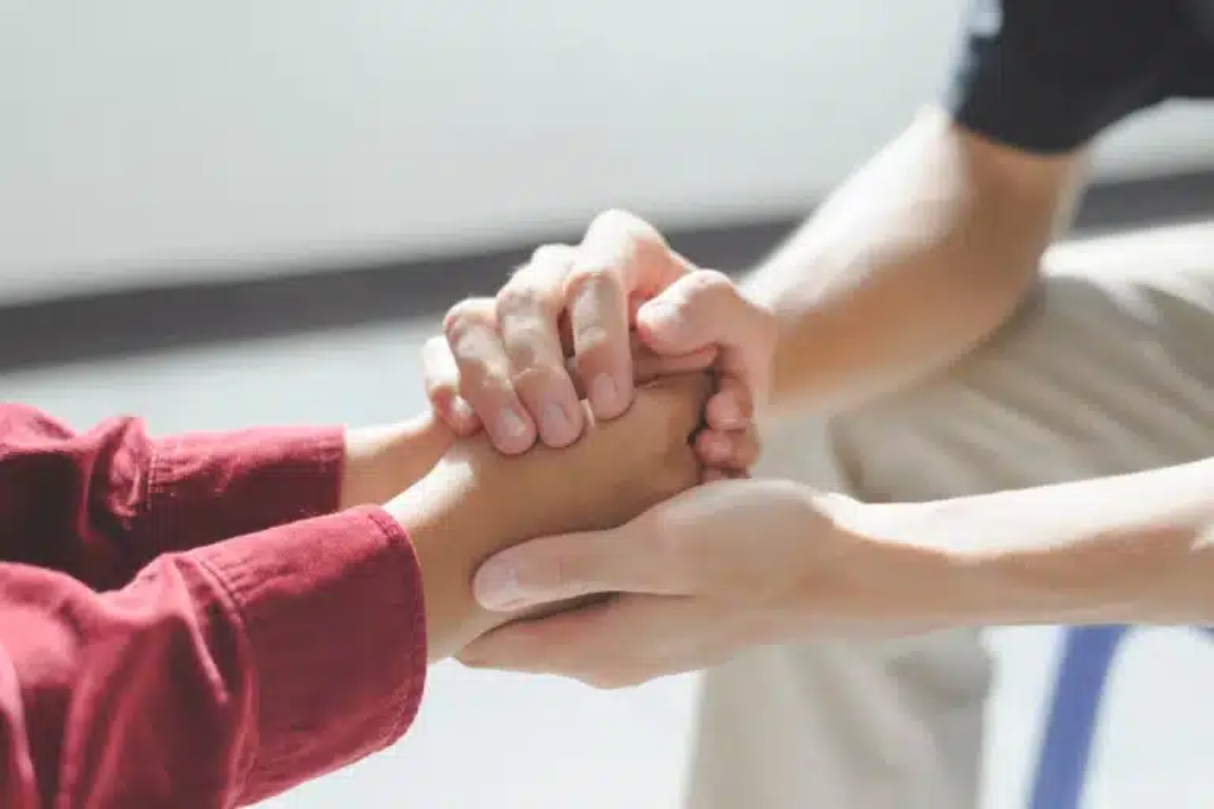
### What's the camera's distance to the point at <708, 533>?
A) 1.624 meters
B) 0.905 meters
B

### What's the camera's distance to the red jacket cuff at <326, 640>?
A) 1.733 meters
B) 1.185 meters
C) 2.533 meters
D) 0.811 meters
D

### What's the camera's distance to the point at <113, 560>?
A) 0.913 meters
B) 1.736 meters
A

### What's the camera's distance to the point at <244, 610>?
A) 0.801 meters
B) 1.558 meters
A

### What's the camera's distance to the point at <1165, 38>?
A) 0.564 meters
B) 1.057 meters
B

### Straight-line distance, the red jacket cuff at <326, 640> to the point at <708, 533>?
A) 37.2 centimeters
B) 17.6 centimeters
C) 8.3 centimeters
B

